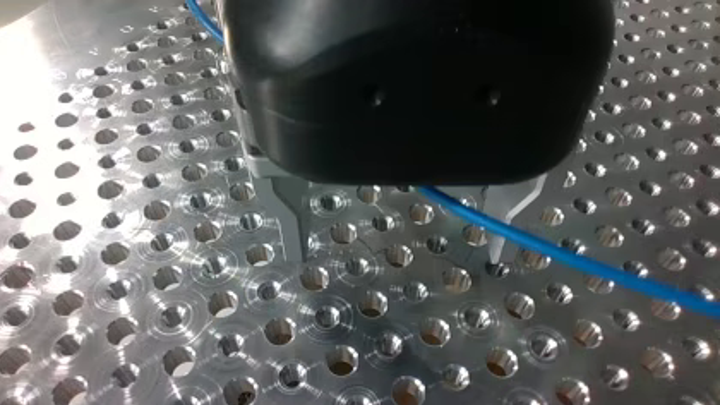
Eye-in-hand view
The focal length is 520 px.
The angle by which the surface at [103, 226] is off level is 0 degrees.
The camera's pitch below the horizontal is 50 degrees.
